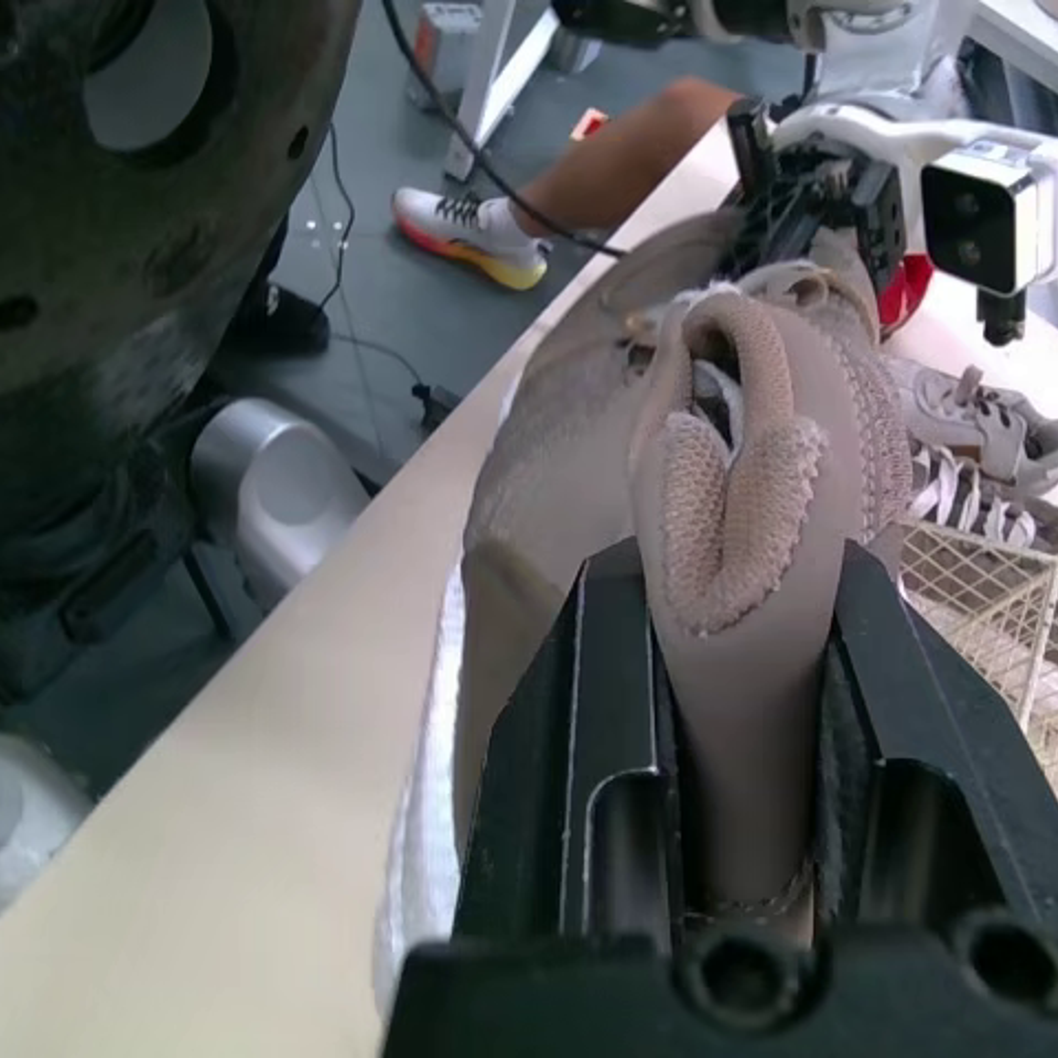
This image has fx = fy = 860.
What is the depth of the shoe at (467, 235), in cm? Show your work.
True span ≈ 10.8 cm
Opposite edges: (457, 259), (484, 201)
Span in the image = √((484 - 457)² + (259 - 201)²) = 64 px
Distance = focal length × true span / span in the image = 860 × 10.8 / 64 = 145.1 cm
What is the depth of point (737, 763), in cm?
7.1
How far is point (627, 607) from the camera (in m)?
0.07
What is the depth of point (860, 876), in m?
0.07
